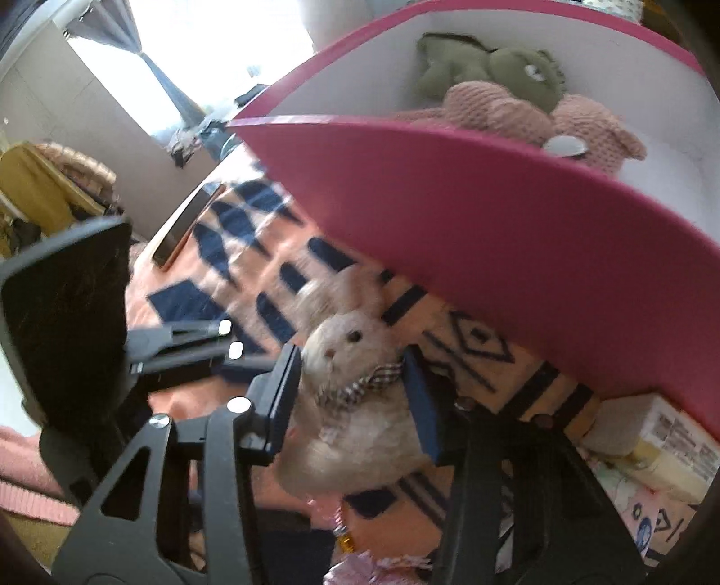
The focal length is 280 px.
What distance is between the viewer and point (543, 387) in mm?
98

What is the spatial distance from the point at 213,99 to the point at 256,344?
2.320 meters

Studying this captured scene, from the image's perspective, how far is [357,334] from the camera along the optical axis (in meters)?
0.117

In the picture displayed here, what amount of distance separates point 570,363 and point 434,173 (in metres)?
0.094

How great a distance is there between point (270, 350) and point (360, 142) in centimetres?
14.4

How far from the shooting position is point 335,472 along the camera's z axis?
9.4cm

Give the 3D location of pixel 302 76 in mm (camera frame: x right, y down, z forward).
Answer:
(-30, -133, 140)

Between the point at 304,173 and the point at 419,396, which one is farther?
the point at 304,173

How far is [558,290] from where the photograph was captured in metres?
0.057

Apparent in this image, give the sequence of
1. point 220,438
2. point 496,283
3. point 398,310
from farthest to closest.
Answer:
point 398,310, point 496,283, point 220,438

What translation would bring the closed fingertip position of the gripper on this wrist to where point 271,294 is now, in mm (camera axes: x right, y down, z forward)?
(-58, -29, 68)

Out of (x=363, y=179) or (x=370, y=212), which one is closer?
(x=363, y=179)

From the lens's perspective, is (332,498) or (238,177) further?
(238,177)

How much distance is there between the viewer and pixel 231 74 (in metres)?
1.608

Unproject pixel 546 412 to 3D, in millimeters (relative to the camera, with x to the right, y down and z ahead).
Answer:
(89, 59, 92)

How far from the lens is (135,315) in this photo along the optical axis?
0.283 meters

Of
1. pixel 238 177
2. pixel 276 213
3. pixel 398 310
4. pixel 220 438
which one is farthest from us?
pixel 238 177

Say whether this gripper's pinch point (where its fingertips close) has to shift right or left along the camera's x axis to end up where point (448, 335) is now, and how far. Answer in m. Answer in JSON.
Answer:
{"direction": "right", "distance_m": 0.049}

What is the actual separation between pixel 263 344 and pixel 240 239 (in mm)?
116

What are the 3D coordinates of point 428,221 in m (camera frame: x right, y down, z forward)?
(0.024, -0.019, 0.081)

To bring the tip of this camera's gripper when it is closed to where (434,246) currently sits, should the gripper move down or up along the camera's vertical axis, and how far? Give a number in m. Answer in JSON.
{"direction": "up", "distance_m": 0.049}

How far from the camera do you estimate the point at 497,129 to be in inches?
3.67

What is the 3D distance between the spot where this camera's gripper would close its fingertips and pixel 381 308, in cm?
3.3

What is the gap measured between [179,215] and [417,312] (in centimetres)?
36.7

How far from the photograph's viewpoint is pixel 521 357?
0.360 ft

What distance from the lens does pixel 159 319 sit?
9.79 inches
